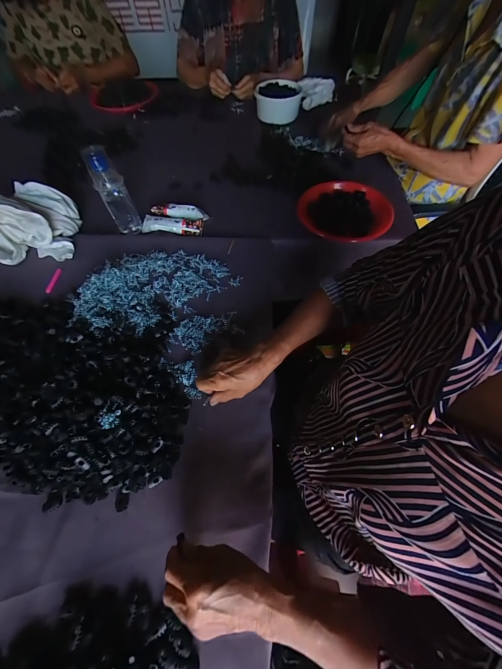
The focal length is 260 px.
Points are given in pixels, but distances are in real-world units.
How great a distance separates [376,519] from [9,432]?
0.50 metres

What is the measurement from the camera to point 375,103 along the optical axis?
75.8cm

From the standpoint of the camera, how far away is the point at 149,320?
0.51 meters

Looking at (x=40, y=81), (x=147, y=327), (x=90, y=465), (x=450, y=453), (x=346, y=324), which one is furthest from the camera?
(x=40, y=81)

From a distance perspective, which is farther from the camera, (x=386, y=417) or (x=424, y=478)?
(x=386, y=417)

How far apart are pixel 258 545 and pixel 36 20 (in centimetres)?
200.6

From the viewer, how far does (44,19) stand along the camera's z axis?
1094mm

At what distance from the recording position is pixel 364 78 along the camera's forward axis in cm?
200.0

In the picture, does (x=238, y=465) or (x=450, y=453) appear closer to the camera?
(x=450, y=453)

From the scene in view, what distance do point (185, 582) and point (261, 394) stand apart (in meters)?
0.25

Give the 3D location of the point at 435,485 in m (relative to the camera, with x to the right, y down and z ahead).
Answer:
(0.139, 0.114, 0.193)

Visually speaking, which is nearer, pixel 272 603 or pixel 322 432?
pixel 272 603

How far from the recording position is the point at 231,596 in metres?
0.25

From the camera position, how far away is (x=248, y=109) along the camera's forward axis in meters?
0.98

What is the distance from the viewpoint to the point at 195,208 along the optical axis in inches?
25.78

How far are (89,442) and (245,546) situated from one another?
256mm

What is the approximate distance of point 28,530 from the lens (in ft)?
1.15

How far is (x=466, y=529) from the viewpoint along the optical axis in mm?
176

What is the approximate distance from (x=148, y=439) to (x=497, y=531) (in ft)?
1.26

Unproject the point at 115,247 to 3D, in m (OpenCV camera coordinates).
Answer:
(-0.320, -0.206, 0.608)

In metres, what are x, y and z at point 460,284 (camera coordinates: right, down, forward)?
(0.175, -0.041, 0.215)

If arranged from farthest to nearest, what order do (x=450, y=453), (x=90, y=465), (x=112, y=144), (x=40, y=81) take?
(x=40, y=81), (x=112, y=144), (x=90, y=465), (x=450, y=453)

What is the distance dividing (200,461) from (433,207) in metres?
0.85
